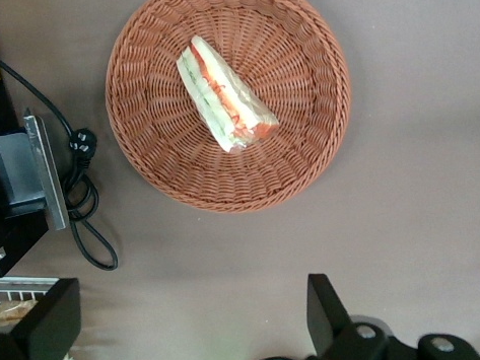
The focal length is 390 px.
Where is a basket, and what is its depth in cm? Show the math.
Position in the image: (309, 147)
Edges: (106, 92), (350, 92)
Size in pixels = 350 − 106 = 244 px
Actual size ≈ 28.9 cm
Depth = focal length × actual size / size in pixels = 390 × 28.9 / 244 = 46.2 cm
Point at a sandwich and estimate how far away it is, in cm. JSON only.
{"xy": [225, 95], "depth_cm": 44.0}
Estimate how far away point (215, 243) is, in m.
0.578
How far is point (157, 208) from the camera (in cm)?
56.6
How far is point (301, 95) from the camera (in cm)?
49.9
